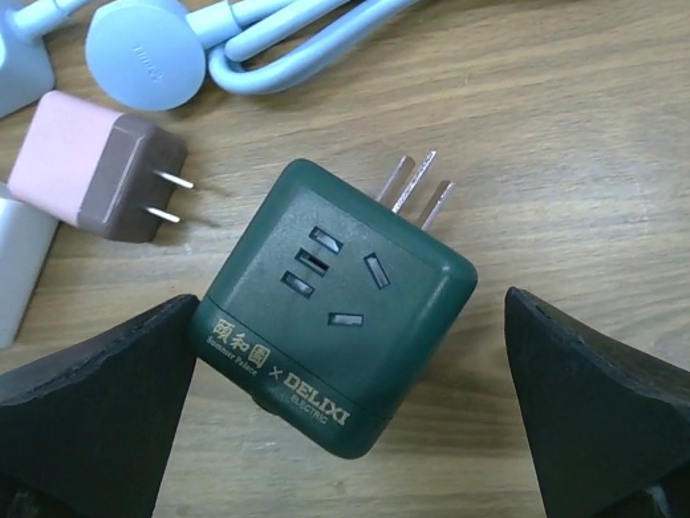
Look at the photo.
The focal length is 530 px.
From the look of it, the pink two-prong charger at (90,169) is 172 mm from the camera.
Comparing point (73,39) with the dark green cube adapter at (336,302), the object at greater depth is point (73,39).
Point (262,434) lies at roughly 186 mm from the camera.
